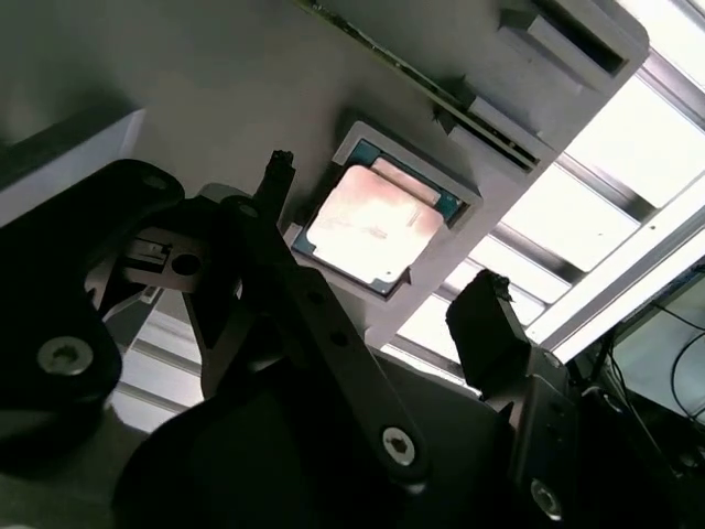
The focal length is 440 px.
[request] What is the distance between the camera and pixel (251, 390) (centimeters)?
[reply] approximately 7.1 centimeters
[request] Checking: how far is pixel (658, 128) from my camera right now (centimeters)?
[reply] approximately 16.7 centimeters
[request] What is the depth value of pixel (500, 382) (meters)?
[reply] approximately 0.119 meters
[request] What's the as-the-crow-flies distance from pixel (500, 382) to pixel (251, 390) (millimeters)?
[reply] approximately 76 millimeters
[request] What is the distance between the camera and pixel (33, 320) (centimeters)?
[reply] approximately 6.0 centimeters
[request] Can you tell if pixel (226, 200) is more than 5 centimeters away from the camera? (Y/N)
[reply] Y
